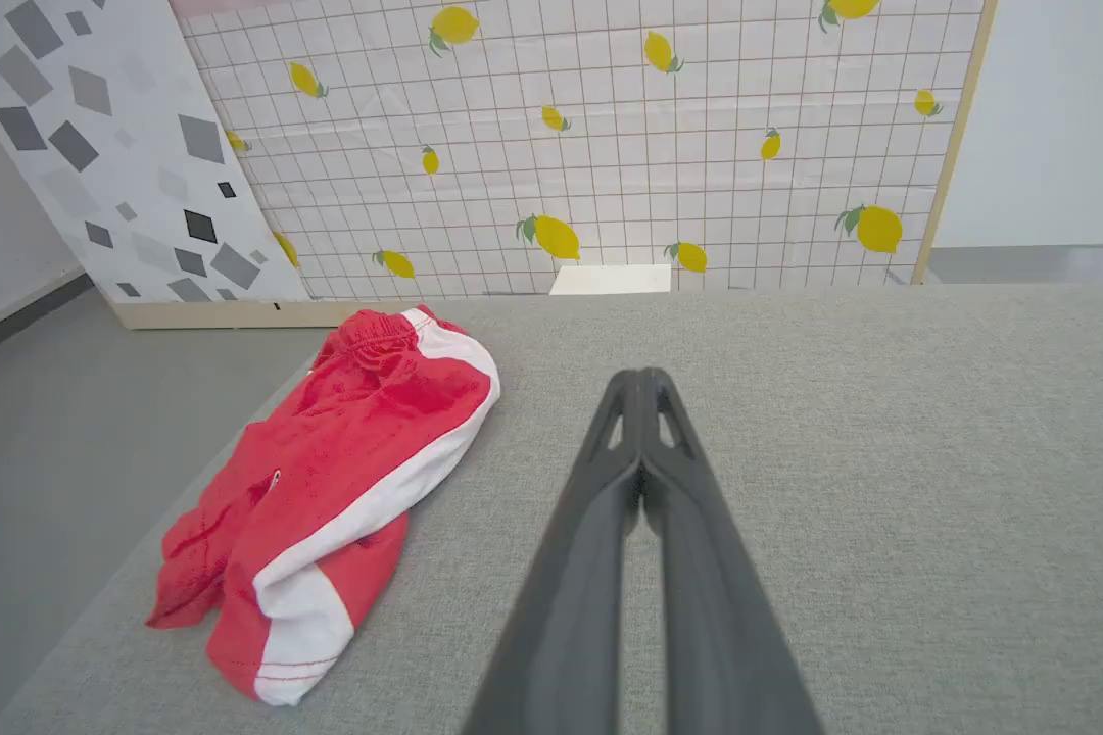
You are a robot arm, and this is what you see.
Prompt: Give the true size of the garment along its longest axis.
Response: 0.213 m

